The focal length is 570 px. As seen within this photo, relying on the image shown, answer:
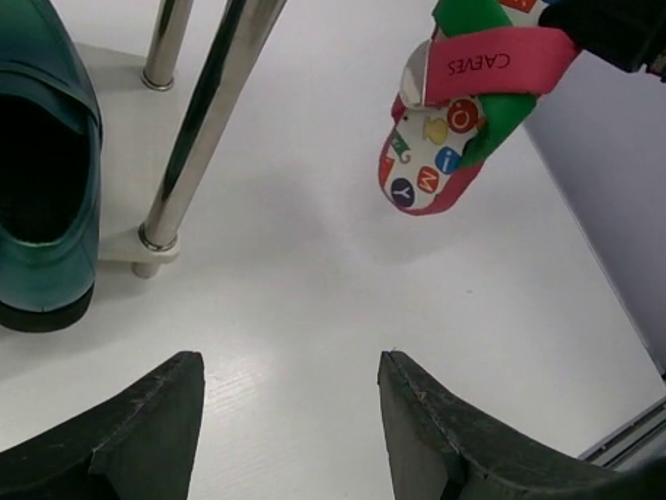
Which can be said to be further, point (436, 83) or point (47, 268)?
point (436, 83)

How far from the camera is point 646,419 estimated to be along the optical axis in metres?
0.714

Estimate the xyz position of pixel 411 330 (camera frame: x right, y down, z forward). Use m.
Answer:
(0.084, 0.086, 0.608)

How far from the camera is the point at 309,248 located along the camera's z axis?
0.596 metres

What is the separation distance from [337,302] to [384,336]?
0.060m

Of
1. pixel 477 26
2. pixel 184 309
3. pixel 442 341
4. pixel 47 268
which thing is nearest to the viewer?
pixel 47 268

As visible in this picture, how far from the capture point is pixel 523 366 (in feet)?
2.153

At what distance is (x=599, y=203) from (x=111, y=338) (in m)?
0.685

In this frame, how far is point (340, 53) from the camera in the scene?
745 mm

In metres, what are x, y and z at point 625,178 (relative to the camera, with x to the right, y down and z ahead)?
(0.398, -0.096, 0.794)

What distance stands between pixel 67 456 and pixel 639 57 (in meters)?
0.396

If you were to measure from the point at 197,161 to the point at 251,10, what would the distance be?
0.118 metres

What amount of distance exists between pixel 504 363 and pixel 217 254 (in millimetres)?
345

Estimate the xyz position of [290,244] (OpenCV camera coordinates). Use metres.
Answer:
(-0.043, -0.005, 0.586)

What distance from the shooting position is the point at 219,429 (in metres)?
0.473

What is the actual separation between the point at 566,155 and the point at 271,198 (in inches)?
19.04

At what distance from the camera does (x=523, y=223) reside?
0.764 m

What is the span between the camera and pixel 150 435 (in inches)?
3.74

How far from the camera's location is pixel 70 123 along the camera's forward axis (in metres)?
0.376

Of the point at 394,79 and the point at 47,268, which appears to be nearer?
the point at 47,268

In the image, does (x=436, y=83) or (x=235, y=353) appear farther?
(x=235, y=353)

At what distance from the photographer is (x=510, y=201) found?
771mm

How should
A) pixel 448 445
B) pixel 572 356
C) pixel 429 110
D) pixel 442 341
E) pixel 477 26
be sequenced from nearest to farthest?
pixel 448 445
pixel 477 26
pixel 429 110
pixel 442 341
pixel 572 356
